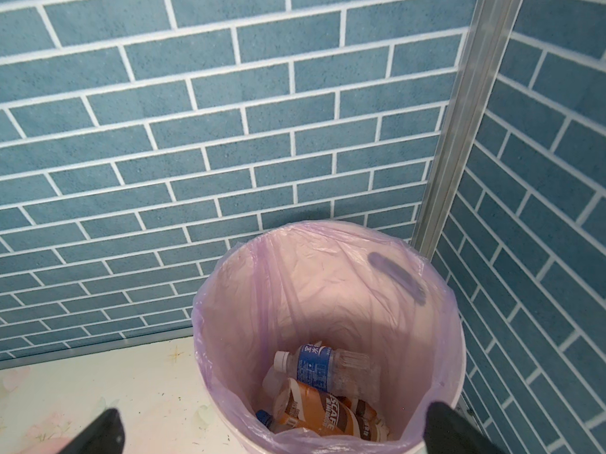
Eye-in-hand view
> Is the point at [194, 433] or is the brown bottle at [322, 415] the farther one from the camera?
The point at [194, 433]
